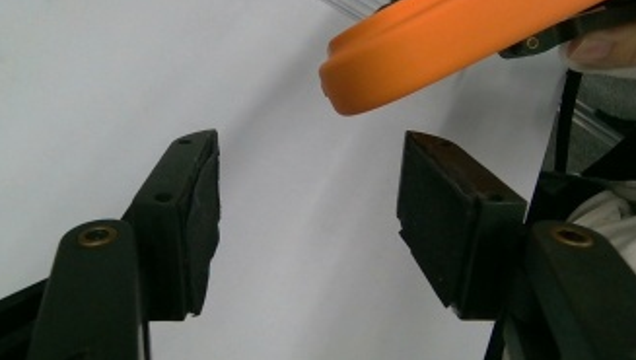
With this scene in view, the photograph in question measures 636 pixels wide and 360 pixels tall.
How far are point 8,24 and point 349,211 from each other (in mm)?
255

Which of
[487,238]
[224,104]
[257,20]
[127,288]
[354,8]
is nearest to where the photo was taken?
[127,288]

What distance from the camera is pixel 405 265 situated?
27.9 cm

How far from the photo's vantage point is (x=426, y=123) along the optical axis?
0.32m

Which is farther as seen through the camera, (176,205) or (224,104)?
(224,104)

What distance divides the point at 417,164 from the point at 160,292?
0.06m

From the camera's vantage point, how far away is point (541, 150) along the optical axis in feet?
1.14

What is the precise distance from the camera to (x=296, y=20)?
323 mm

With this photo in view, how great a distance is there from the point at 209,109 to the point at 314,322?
0.15 metres

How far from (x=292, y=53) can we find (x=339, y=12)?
0.06 metres

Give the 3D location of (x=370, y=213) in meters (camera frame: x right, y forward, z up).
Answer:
(0.034, 0.285, -0.022)

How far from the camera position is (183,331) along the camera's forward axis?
0.747ft

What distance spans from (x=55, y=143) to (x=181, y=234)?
21.4 cm

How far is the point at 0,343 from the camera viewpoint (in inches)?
2.41

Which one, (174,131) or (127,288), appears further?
(174,131)

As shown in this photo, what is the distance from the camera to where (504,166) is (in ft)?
1.08

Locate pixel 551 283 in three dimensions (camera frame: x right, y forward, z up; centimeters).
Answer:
(3.5, 6.7, -1.5)

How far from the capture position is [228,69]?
292 mm

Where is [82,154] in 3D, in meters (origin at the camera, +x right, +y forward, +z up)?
(-0.142, 0.243, 0.015)

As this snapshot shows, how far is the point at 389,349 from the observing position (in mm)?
257

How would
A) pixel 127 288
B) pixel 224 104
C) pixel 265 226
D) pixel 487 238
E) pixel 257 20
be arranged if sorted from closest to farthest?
pixel 127 288 < pixel 487 238 < pixel 265 226 < pixel 224 104 < pixel 257 20

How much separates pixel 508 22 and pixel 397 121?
0.812 ft

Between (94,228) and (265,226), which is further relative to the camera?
(265,226)
